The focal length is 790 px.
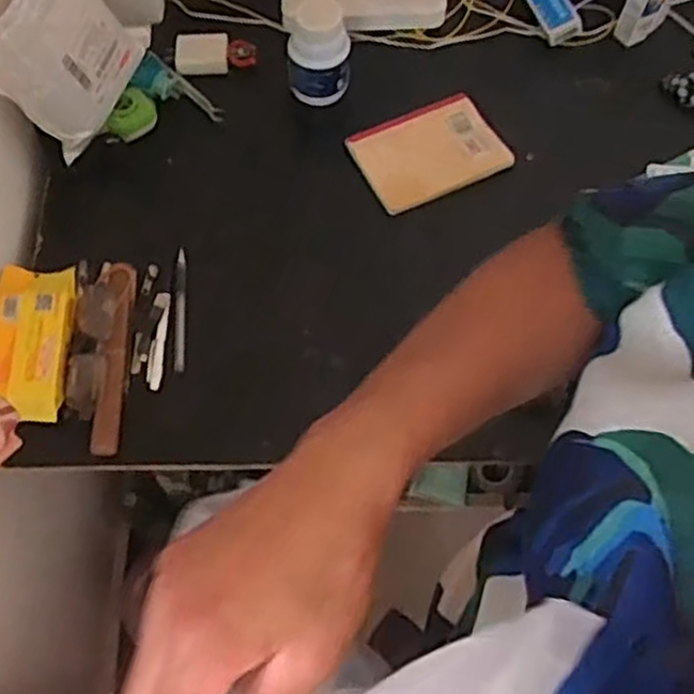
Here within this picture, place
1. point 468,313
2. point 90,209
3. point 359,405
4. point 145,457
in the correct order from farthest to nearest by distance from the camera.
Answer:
point 90,209 > point 145,457 > point 468,313 > point 359,405

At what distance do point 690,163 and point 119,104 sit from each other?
0.60 meters

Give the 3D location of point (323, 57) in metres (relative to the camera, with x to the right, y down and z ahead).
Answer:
(-0.024, -0.307, 0.807)

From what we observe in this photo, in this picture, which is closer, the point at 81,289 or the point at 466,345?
the point at 466,345

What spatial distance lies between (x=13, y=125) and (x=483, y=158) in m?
0.49

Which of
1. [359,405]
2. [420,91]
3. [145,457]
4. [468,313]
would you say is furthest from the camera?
[420,91]

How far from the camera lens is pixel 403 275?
802mm

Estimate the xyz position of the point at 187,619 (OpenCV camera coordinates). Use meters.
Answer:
(-0.055, 0.092, 0.276)

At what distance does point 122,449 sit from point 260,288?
0.20m

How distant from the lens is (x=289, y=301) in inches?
30.20

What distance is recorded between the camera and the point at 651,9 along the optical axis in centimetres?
87.8

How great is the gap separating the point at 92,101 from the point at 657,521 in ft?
2.25

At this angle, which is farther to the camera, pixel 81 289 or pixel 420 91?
pixel 420 91

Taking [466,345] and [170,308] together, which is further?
[170,308]

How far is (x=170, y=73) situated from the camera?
2.838 ft

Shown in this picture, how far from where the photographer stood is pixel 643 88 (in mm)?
908

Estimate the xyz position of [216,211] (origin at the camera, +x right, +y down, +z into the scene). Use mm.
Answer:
(-137, -144, 810)

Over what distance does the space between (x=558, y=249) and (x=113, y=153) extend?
58.6 cm

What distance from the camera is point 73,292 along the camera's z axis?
2.478ft

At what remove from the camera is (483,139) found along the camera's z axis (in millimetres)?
848

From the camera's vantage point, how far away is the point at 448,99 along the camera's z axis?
0.88m

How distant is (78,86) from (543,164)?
1.642ft

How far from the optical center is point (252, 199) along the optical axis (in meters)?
0.82
